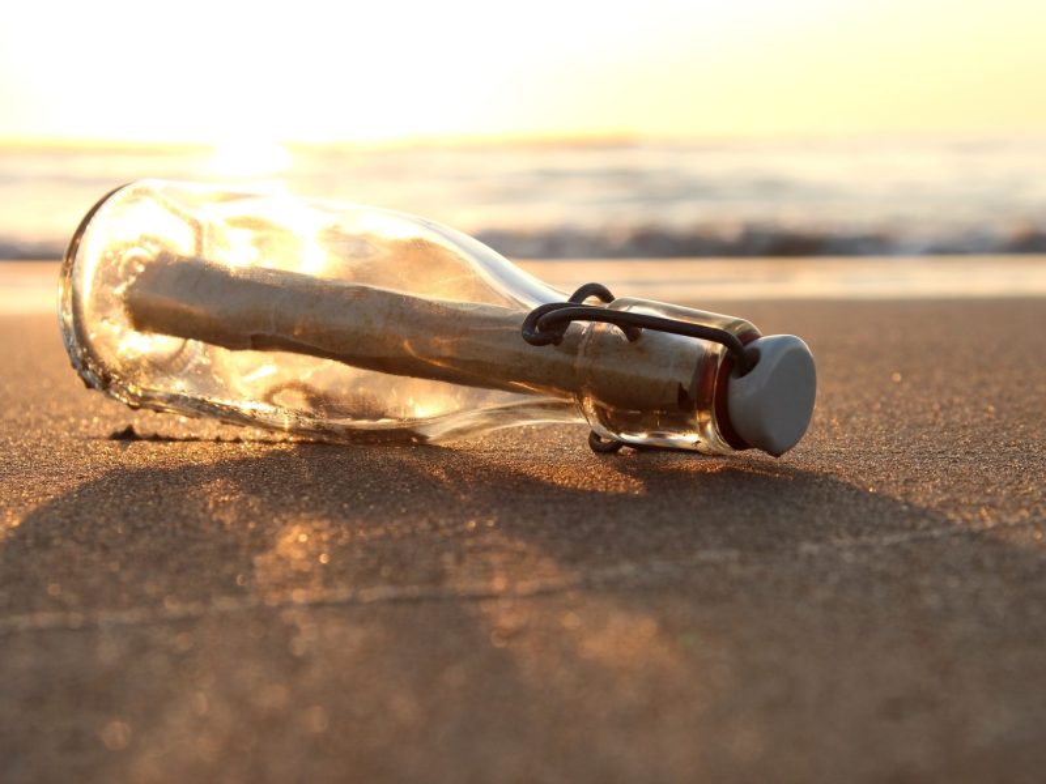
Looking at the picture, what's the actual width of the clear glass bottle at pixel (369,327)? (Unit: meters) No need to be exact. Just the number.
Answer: 0.05
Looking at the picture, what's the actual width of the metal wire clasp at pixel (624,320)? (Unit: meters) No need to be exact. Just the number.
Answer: 0.03
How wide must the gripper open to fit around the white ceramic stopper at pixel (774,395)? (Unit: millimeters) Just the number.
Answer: 24
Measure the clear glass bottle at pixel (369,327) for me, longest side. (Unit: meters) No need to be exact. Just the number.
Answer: 0.18
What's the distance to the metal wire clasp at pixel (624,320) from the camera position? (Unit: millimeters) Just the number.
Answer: 383
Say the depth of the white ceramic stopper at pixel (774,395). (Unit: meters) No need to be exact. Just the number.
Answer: 0.38
